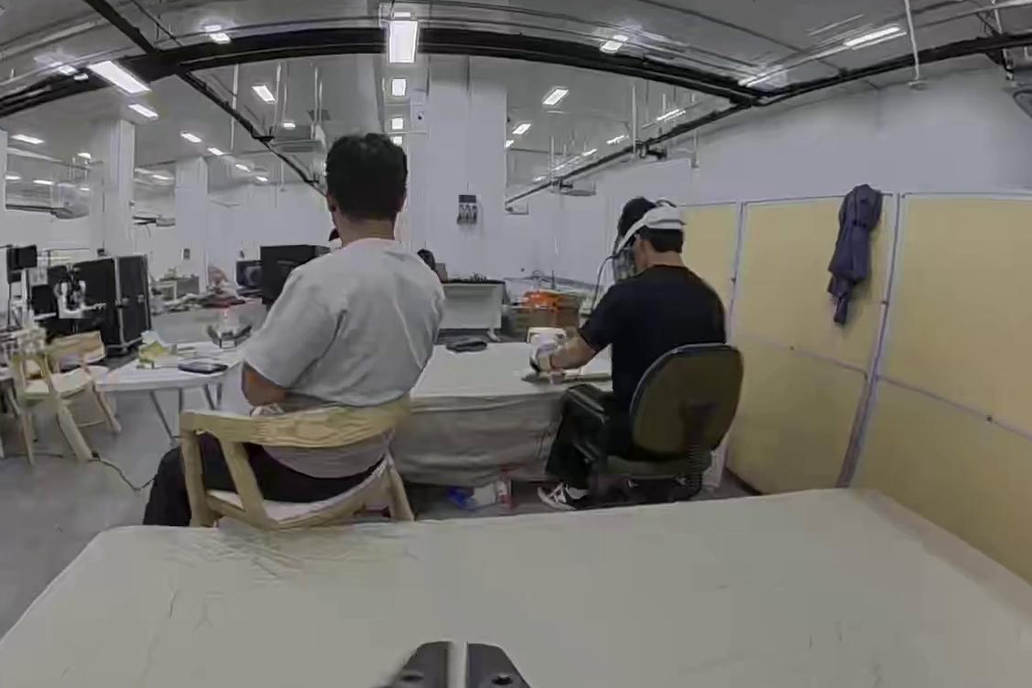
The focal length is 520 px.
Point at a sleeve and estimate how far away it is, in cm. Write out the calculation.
Pixel: (300, 326)
Edge pixels: (267, 379), (322, 291)
Size in the image = √((322 − 267)² + (379 − 291)²) = 104 px
Actual size ≈ 20.7 cm
Depth = focal length × actual size ÷ size in the image = 520 × 20.7 ÷ 104 = 103.5 cm
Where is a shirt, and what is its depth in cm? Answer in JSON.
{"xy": [659, 311], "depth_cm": 149.6}
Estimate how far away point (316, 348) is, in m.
1.00
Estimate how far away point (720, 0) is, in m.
5.27
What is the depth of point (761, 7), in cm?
513.9
